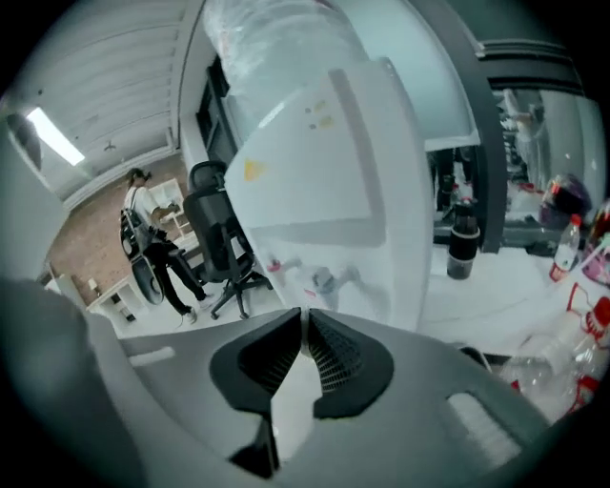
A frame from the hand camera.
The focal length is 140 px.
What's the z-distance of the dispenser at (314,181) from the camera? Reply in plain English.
Roughly 0.103 metres from the viewpoint.

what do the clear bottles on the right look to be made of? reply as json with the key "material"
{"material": "plastic"}

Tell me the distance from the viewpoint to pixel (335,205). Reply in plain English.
It's roughly 0.103 metres from the lens.

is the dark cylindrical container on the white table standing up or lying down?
it's standing upright.

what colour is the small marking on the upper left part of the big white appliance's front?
yellow

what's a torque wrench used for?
tightening bolts to a set torque

